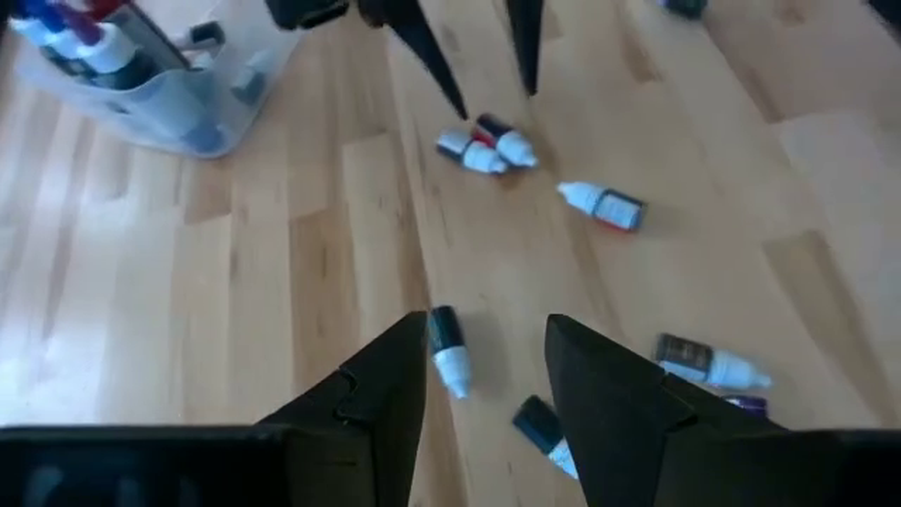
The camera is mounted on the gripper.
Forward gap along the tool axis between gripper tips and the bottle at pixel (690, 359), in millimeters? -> 89 mm
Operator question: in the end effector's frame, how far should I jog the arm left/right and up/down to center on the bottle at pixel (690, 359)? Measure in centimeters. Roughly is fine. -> right: 10 cm and down: 6 cm
